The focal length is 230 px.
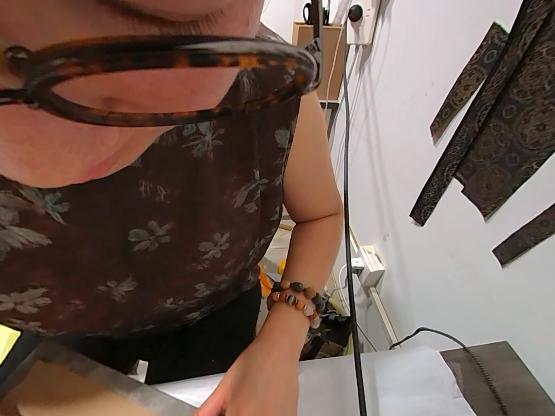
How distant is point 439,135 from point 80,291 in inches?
23.04

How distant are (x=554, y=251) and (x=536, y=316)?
0.290 ft

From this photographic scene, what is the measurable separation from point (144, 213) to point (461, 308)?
0.506m

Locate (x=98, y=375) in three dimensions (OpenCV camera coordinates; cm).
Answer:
(-20.4, 19.1, 26.6)

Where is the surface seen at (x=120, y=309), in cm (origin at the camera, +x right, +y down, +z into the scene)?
(-15.4, 9.9, 23.0)

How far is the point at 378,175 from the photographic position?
672mm

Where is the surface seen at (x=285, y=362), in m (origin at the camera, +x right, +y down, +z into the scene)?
(0.009, 0.172, 0.260)

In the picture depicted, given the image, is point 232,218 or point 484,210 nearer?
point 232,218

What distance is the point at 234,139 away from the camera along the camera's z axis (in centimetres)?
20.5

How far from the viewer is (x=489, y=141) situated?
360mm

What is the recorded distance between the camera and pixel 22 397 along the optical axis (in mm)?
251

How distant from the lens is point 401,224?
56.5cm

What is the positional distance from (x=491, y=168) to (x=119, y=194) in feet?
1.595

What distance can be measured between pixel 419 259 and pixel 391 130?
334 millimetres

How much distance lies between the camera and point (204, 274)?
0.254 m

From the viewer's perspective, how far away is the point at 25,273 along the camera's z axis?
0.178 meters

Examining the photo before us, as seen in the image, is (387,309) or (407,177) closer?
(407,177)

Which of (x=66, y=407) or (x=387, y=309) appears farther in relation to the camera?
(x=387, y=309)

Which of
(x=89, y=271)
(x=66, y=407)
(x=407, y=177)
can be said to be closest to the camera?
(x=89, y=271)

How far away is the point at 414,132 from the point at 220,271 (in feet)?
1.691

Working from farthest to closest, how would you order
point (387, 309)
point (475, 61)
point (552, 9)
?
1. point (387, 309)
2. point (475, 61)
3. point (552, 9)

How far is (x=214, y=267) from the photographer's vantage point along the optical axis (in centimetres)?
25.5

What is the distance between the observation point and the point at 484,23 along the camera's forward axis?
1.213 ft
